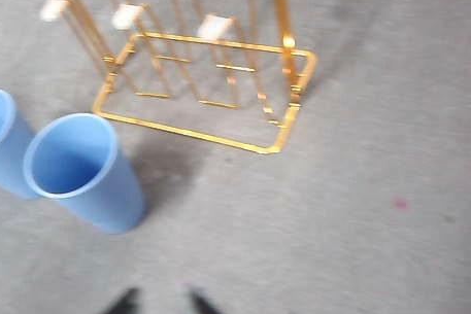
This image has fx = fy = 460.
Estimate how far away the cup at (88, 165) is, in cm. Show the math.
Real size ≈ 11.3 cm
Edges: (36, 137), (143, 196)
Size in pixels = sqrt((143 - 36)^2 + (196 - 137)^2) = 122 px
Distance = focal length * real size / size in pixels = 460 * 11.3 / 122 = 42.6 cm
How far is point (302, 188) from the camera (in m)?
0.426
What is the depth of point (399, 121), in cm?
42.5
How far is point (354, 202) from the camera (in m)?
0.406
